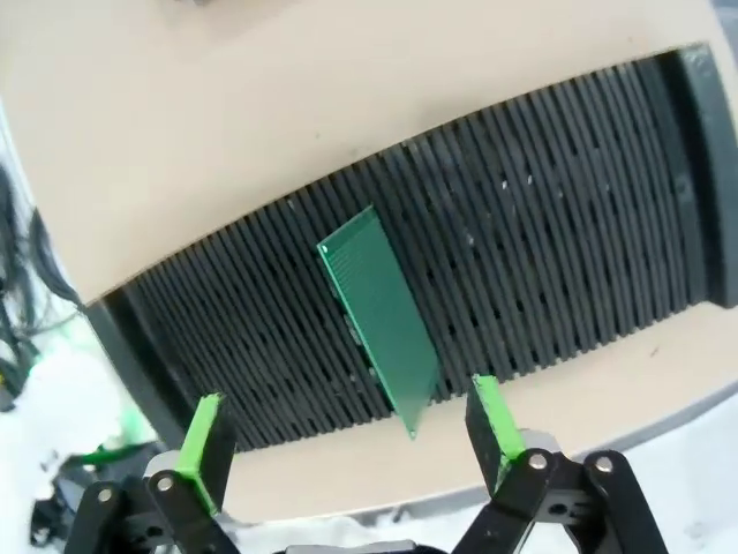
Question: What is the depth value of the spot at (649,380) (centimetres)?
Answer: 28.8

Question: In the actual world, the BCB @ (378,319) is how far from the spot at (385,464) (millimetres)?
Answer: 185

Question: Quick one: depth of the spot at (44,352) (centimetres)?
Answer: 52.2

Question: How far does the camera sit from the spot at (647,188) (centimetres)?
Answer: 21.9

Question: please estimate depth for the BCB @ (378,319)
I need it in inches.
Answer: 8.6

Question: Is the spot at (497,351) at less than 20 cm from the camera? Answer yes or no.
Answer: No.

